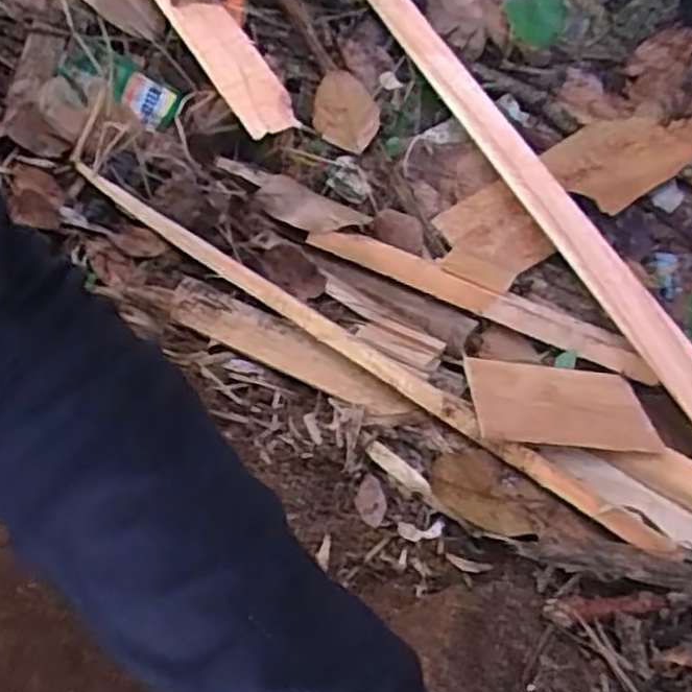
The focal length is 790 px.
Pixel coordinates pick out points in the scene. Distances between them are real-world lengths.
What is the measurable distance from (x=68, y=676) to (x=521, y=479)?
0.344 meters

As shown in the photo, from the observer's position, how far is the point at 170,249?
0.773m

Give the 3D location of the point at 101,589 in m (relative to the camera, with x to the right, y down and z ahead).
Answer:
(-0.077, 0.077, 0.254)

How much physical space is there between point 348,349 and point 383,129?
29.8 cm

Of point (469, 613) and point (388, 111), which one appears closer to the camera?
point (469, 613)

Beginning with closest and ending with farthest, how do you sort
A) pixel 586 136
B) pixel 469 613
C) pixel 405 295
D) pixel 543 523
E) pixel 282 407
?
pixel 469 613 < pixel 543 523 < pixel 282 407 < pixel 405 295 < pixel 586 136

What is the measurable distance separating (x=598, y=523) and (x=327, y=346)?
0.888 ft

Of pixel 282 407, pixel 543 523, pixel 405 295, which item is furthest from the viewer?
pixel 405 295

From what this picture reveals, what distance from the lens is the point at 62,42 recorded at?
858 millimetres

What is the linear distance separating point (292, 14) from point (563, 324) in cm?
50.6

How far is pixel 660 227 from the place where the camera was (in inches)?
32.19

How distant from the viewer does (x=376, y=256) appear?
783mm

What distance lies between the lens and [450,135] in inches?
34.01

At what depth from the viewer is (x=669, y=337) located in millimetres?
648

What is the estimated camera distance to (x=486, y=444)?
0.624 m

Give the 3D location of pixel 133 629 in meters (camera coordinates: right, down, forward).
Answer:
(-0.067, 0.089, 0.251)

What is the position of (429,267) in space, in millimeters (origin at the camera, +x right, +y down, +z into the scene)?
(81, -75, 764)

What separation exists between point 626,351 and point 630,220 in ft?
0.596

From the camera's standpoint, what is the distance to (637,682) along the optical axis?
48.9cm

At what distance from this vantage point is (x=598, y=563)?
1.762 ft

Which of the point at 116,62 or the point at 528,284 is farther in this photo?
the point at 116,62

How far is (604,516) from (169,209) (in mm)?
493
